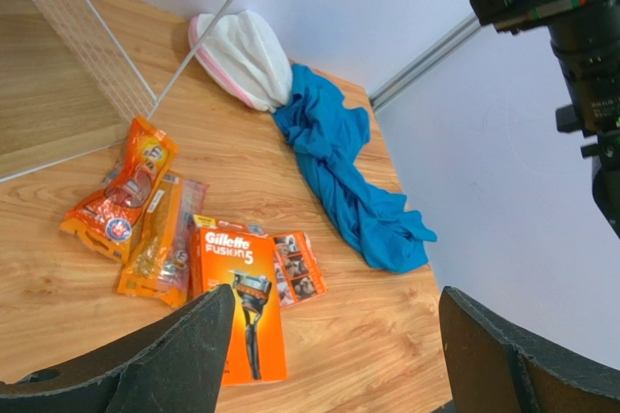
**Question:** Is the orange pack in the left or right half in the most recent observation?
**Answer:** Left.

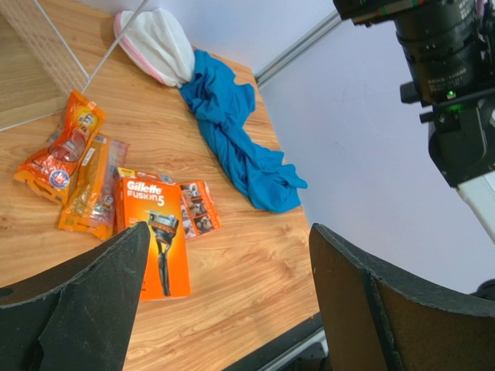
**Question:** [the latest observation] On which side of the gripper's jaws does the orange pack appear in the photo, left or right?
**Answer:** Left.

